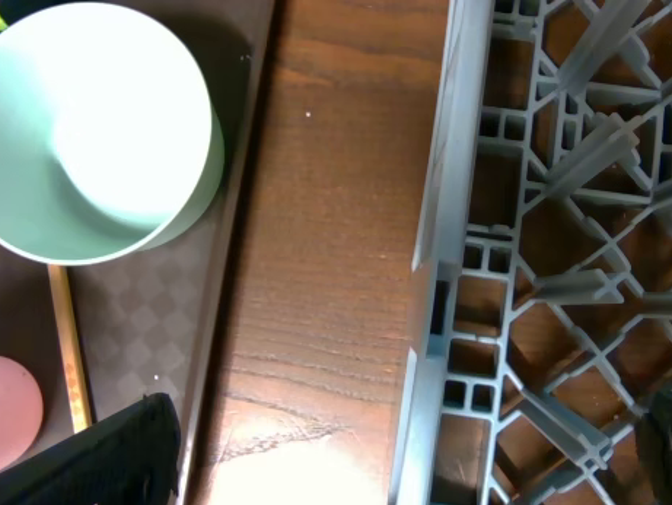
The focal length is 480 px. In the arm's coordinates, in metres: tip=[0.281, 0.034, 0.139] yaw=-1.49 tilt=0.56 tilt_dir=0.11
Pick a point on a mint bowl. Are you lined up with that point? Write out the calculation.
Mint bowl: at (86, 132)
Going straight down, the gripper lands at: (405, 396)
Error right in the picture: about -0.175 m
Error up in the picture: about 0.123 m
Picture right, in the arm's axes = (cos(yaw), sin(yaw)) = (cos(-1.49), sin(-1.49)) = (0.081, -0.997)
Picture up, in the arm's axes = (-sin(yaw), cos(yaw)) = (0.997, 0.081)
Move = error right * picture right + error up * picture up = -0.175 * (0.081, -0.997) + 0.123 * (0.997, 0.081) = (0.108, 0.184) m
Target = tip + move = (0.281, 0.034) + (0.108, 0.184) = (0.389, 0.218) m
Length of the move = sqrt(0.108^2 + 0.184^2) = 0.213 m
Lined up (within 0.02 m)? 0.213 >= 0.02, so no
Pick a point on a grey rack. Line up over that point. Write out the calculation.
Grey rack: at (640, 263)
Going straight down, the gripper lands at: (405, 396)
Error right in the picture: about 0.121 m
Error up in the picture: about 0.053 m
Picture right, in the arm's axes = (cos(yaw), sin(yaw)) = (cos(-1.49), sin(-1.49)) = (0.081, -0.997)
Picture up, in the arm's axes = (-sin(yaw), cos(yaw)) = (0.997, 0.081)
Move = error right * picture right + error up * picture up = 0.121 * (0.081, -0.997) + 0.053 * (0.997, 0.081) = (0.063, -0.116) m
Target = tip + move = (0.281, 0.034) + (0.063, -0.116) = (0.344, -0.082) m
Length of the move = sqrt(0.063^2 + (-0.116)^2) = 0.132 m
Lined up already (within 0.02 m)? 0.132 >= 0.02, so no
